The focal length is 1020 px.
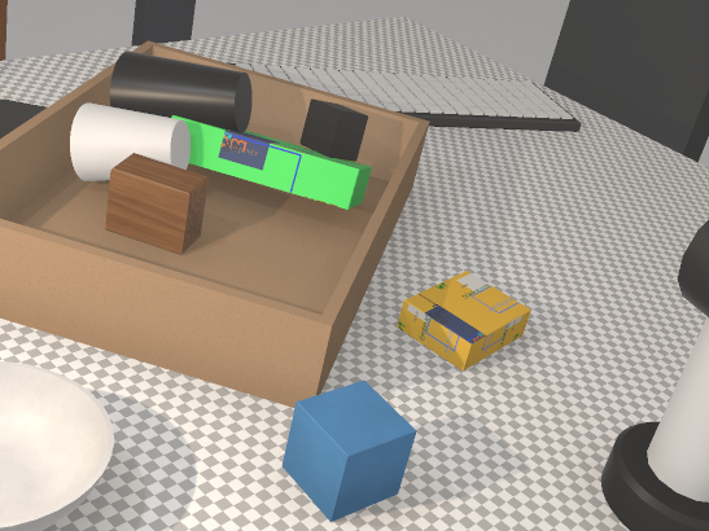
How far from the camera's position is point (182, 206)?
2.709 ft

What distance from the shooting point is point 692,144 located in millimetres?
1795

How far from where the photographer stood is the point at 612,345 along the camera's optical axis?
2.852 feet

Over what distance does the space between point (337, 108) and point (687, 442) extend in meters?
0.458

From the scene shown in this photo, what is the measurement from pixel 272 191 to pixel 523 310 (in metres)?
0.282

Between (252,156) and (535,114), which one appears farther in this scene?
(535,114)

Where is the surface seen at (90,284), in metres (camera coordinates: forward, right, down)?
(0.704, -0.180, 0.013)

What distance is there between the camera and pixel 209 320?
0.696 meters

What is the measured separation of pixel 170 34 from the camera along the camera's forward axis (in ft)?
7.616

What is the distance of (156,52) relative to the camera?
1.042 meters

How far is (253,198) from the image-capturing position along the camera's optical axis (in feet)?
3.142

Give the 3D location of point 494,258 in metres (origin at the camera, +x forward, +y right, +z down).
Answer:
(0.960, 0.133, -0.007)

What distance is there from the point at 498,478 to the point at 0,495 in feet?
1.037

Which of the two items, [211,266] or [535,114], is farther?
[535,114]

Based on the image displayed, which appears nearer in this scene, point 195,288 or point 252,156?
point 195,288

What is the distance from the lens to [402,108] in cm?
119.3

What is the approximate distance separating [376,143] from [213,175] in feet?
0.557
